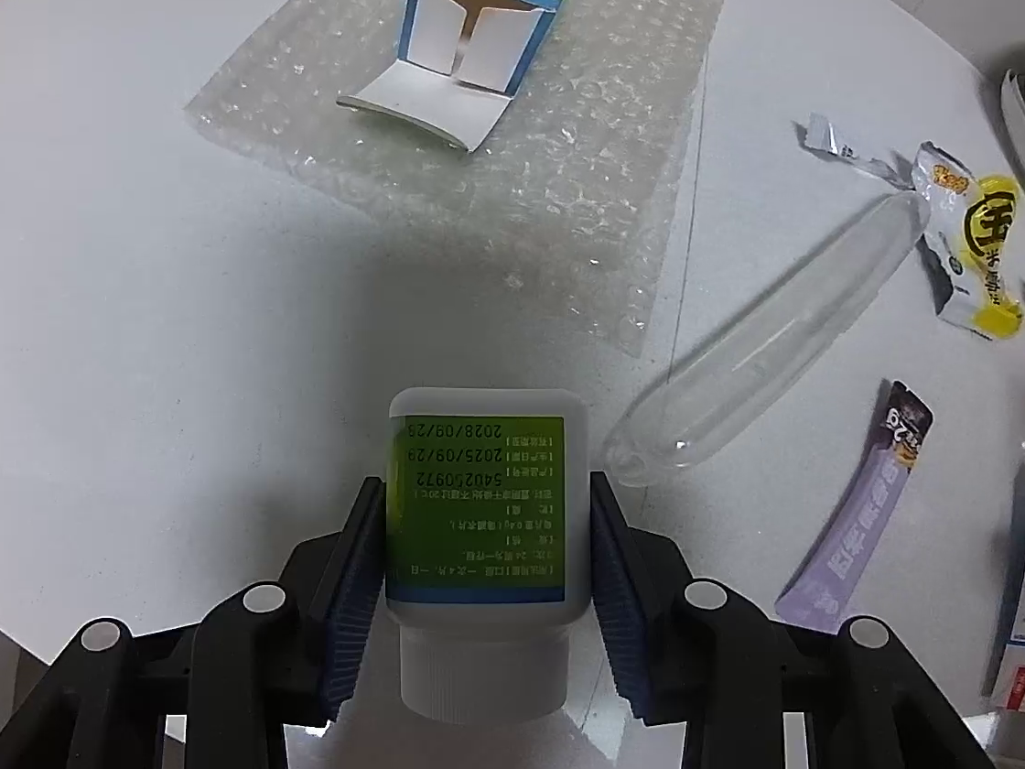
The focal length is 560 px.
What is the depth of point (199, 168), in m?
0.17
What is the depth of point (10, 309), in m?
0.15
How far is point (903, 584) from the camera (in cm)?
16.0
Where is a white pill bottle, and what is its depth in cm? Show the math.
Position in the image: (489, 471)
Edge pixels: (387, 555), (589, 558)
Size in pixels = sqrt((589 - 387)^2 + (558 - 555)^2) = 202 px
Real size: about 3.7 cm
Distance = focal length * real size / size in pixels = 560 * 3.7 / 202 = 10.3 cm
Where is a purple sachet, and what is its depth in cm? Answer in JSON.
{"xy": [814, 603], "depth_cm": 15.2}
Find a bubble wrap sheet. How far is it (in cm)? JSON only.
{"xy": [566, 198], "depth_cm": 18.5}
